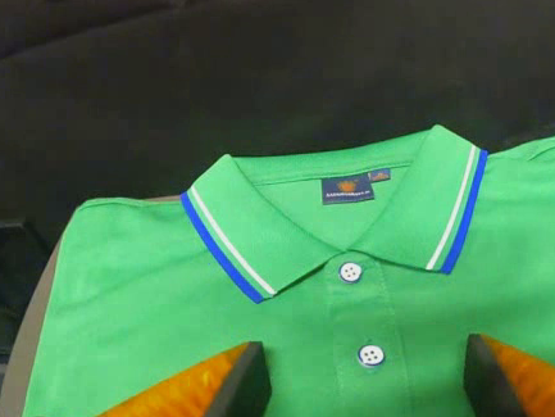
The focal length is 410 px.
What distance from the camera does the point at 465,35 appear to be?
0.47m

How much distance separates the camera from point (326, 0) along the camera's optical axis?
446 millimetres

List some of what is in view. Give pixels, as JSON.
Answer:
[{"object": "green polo shirt", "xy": [367, 312]}, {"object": "desk", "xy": [27, 338]}]

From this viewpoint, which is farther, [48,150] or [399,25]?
[48,150]

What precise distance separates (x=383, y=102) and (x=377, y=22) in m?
0.13

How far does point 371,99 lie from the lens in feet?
1.78

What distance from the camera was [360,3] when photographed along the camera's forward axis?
44.7 centimetres

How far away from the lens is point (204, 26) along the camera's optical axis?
0.47 m

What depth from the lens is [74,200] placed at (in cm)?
67.5

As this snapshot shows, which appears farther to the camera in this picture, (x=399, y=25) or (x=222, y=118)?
(x=222, y=118)

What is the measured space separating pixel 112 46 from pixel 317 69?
28.6 cm

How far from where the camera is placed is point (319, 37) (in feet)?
1.58

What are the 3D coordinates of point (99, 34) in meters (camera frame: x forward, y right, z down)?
(0.470, -0.254, -0.254)

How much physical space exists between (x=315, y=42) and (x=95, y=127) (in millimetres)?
354

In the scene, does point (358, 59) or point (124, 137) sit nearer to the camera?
point (358, 59)

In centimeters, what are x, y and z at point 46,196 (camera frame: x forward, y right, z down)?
(67.3, -43.1, -1.4)

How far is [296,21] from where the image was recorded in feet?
1.53

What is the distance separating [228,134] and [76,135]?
250mm
